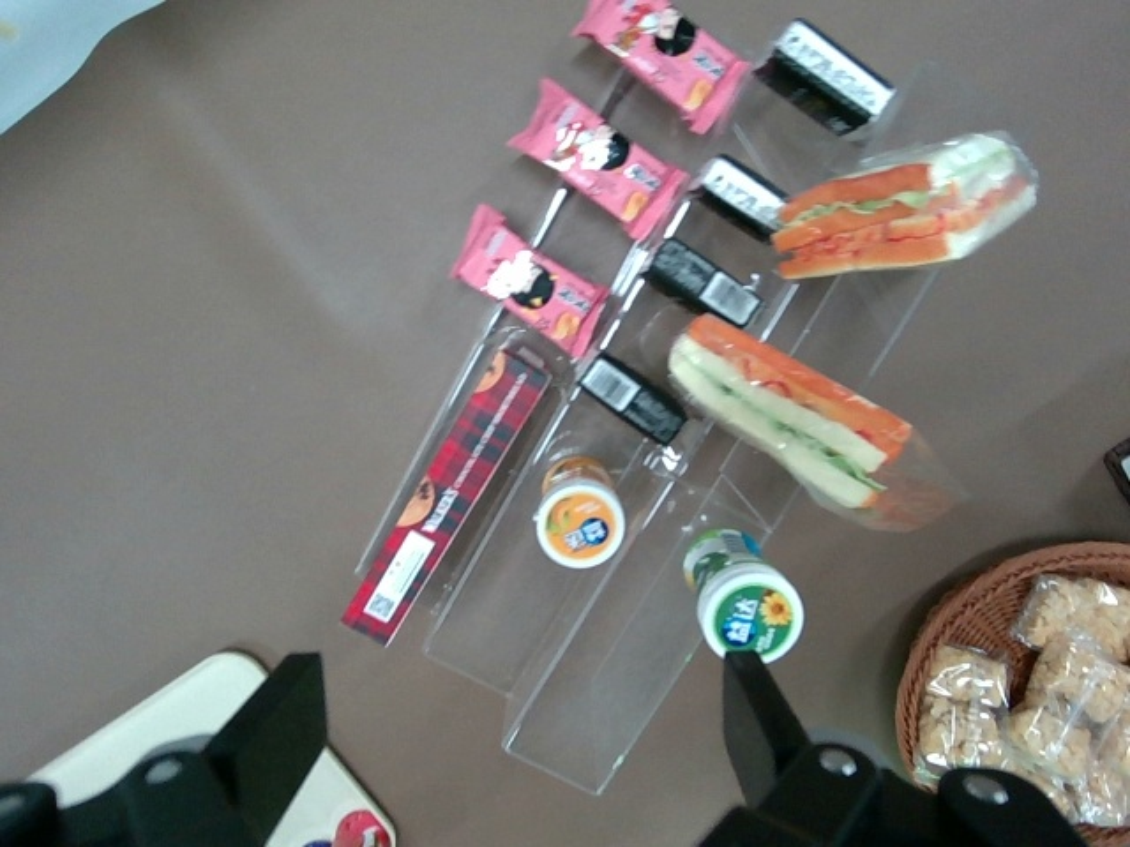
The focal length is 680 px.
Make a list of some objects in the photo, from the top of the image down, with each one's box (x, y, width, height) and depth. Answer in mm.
- pink snack package: [572, 0, 180, 134]; 469 mm
- small black box: [756, 19, 139, 117]; 401 mm
- clear plastic tray: [424, 48, 575, 746]; 597 mm
- pink snack package: [508, 79, 179, 161]; 477 mm
- wrapped sandwich: [773, 134, 263, 145]; 308 mm
- small black box: [697, 155, 89, 87]; 410 mm
- pink snack package: [452, 205, 155, 153]; 494 mm
- small black box: [643, 238, 118, 90]; 418 mm
- wrapped sandwich: [669, 316, 288, 213]; 337 mm
- red plaid cookie box: [343, 349, 206, 295]; 477 mm
- small black box: [581, 353, 106, 93]; 435 mm
- white lidded jar: [535, 455, 92, 115]; 421 mm
- white lidded jar: [683, 529, 120, 134]; 367 mm
- brown wicker basket: [895, 542, 235, 305]; 593 mm

